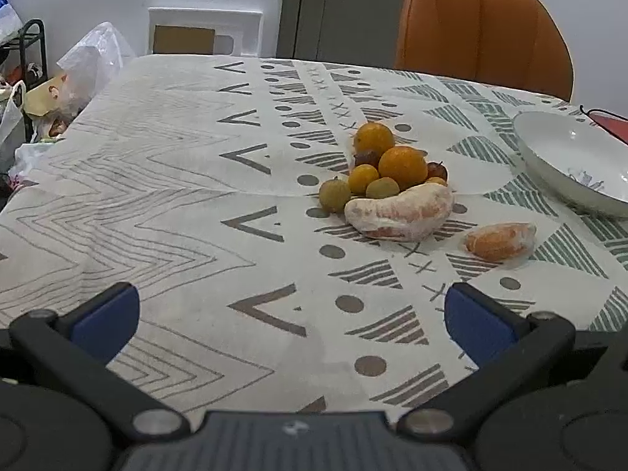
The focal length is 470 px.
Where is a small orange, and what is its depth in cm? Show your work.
Location: (373, 135)
Opposite edges: (354, 137), (394, 138)
Size in pixels = sqrt((394 - 354)^2 + (138 - 137)^2) = 40 px
Actual size: about 3.6 cm
Depth = focal length * actual size / size in pixels = 470 * 3.6 / 40 = 42.3 cm
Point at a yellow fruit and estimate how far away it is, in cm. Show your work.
Location: (401, 163)
Opposite edges: (384, 153), (425, 179)
Size in pixels = sqrt((425 - 384)^2 + (179 - 153)^2) = 49 px
Actual size: about 4.2 cm
Depth = focal length * actual size / size in pixels = 470 * 4.2 / 49 = 40.3 cm
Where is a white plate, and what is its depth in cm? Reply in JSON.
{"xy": [592, 168], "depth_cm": 48.4}
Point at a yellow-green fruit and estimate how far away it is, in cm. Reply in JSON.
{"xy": [380, 188], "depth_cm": 36.5}
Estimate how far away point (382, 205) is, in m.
0.344
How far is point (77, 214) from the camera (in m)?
0.314
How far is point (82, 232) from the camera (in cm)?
29.9
